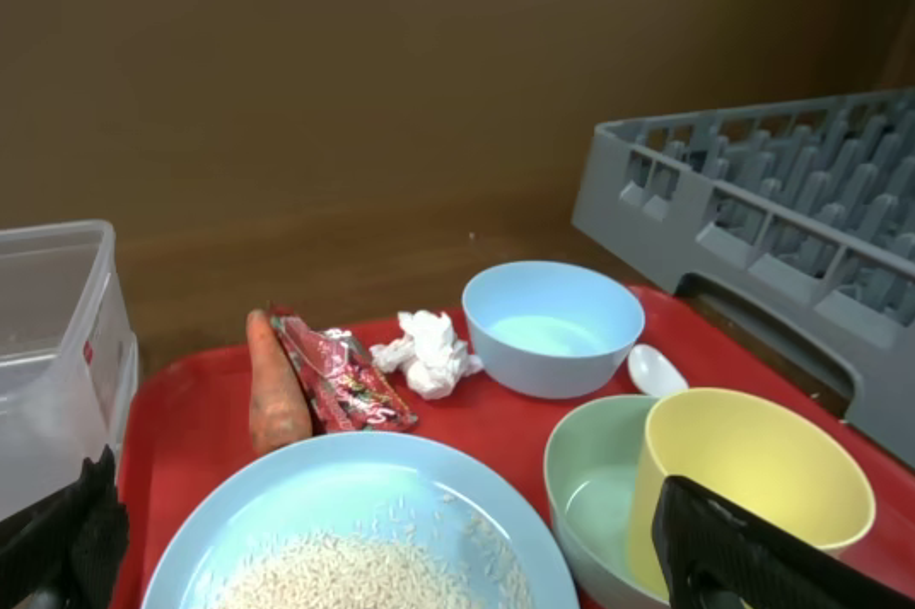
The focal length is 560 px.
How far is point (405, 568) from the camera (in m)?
0.26
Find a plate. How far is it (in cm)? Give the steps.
Location: (383, 485)
Opposite edges: (185, 522), (543, 522)
Size in the image = 543 − 185 = 358 px
Physical size ≈ 17.4 cm
Distance = focal length × physical size / size in the image = 560 × 17.4 / 358 = 27.2 cm
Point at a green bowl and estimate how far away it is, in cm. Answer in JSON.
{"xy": [596, 440], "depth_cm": 29.9}
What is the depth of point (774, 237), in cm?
38.7
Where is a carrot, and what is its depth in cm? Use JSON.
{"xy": [280, 425], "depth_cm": 30.6}
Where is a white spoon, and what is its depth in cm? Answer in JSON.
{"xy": [656, 376], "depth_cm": 36.7}
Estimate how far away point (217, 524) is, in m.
0.28
